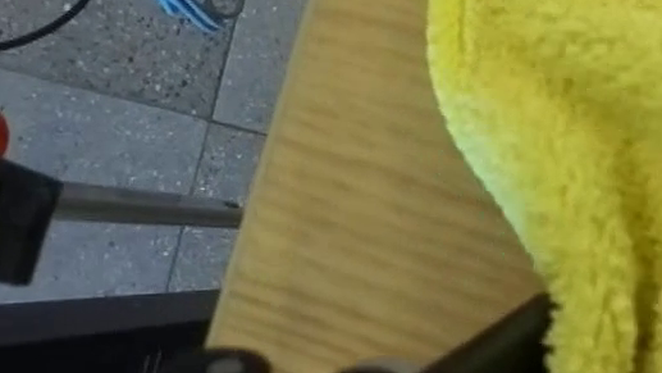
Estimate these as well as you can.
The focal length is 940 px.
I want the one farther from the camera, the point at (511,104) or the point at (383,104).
the point at (383,104)
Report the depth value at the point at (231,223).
about 31.8 cm
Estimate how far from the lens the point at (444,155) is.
about 16.3 cm
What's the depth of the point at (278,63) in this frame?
about 100.7 cm
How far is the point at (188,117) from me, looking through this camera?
about 104.0 cm
